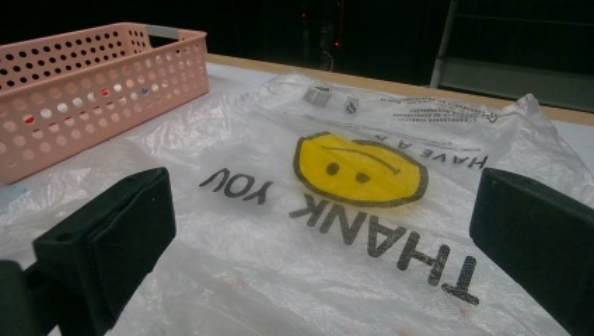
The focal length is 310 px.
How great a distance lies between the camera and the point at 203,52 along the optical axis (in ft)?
1.38

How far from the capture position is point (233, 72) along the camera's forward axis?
0.53 metres

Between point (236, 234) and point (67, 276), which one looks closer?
point (67, 276)

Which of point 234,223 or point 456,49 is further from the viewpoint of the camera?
point 456,49

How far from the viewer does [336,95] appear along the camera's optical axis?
0.38m

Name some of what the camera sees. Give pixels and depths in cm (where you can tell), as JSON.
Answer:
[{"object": "pink perforated basket", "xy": [83, 90], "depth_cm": 31.1}, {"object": "clear plastic bag", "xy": [349, 196]}]

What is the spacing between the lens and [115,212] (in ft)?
0.21

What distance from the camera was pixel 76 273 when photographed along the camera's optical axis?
0.05m

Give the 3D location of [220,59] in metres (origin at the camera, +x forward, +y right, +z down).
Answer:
(0.644, -0.161, -0.230)

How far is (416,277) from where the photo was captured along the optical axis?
7.42 inches

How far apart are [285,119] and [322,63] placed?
174.4 centimetres

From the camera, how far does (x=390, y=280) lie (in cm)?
18.8

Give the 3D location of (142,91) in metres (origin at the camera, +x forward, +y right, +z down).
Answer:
(0.366, -0.186, -0.092)

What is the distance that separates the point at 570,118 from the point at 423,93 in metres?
0.18

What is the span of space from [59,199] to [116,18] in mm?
1142

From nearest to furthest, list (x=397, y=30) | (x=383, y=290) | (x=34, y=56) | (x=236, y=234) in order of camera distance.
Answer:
(x=383, y=290) → (x=236, y=234) → (x=34, y=56) → (x=397, y=30)

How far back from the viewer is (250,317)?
0.571 ft

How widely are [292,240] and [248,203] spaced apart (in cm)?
5.3
